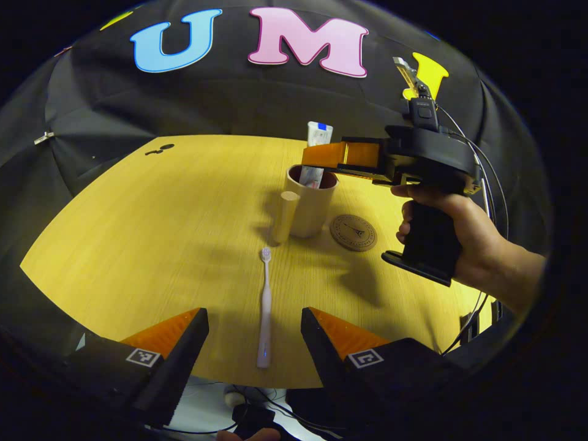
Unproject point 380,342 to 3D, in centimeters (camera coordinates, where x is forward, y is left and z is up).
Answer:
(8.8, -5.7, -8.0)

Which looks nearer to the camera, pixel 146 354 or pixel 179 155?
pixel 146 354

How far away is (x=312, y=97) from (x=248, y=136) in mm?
278

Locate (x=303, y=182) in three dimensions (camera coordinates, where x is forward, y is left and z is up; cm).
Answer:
(26.3, -1.4, 5.8)

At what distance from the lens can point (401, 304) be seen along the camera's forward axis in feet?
0.806

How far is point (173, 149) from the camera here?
0.508 meters

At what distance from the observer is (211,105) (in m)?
0.498

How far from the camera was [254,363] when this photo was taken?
0.536 ft

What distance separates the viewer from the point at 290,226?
270mm

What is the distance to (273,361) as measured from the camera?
169 mm

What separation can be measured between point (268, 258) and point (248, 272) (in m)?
0.038

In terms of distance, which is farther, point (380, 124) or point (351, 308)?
point (380, 124)

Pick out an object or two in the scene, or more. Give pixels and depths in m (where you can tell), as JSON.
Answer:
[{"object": "toothpaste", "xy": [320, 136]}, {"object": "coaster", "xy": [353, 232], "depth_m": 0.345}, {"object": "toothbrush", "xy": [265, 312], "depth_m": 0.213}, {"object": "table", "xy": [141, 233], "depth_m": 0.261}, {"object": "cup", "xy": [311, 205], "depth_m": 0.267}]

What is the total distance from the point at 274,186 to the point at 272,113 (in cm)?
34.2

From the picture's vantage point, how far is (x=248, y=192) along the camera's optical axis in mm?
387

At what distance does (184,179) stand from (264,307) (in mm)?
363

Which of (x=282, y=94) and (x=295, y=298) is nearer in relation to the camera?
(x=295, y=298)

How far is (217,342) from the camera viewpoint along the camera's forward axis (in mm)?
174
